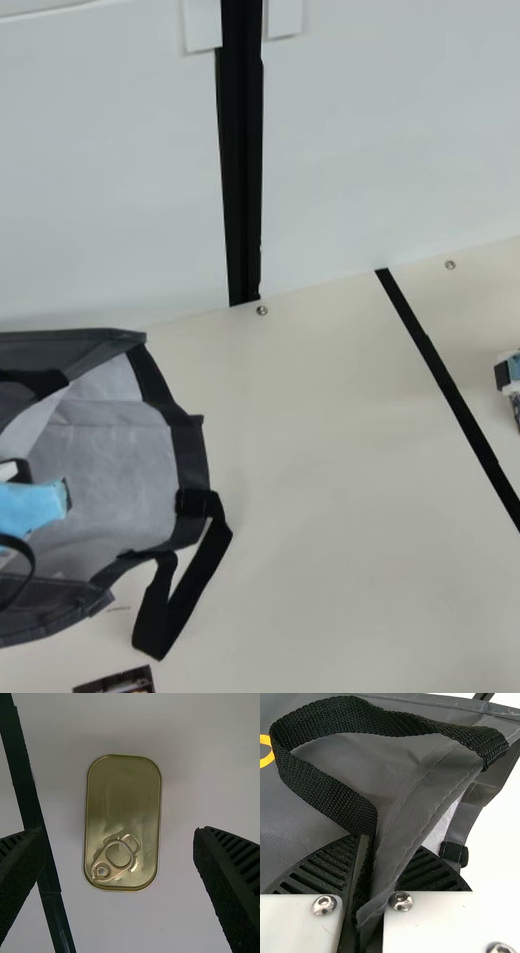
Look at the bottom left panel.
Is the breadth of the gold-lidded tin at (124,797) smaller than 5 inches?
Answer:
Yes
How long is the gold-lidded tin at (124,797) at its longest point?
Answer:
Around 4.0 inches, longest side.
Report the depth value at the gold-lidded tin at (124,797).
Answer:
Looks like 6.3 inches.
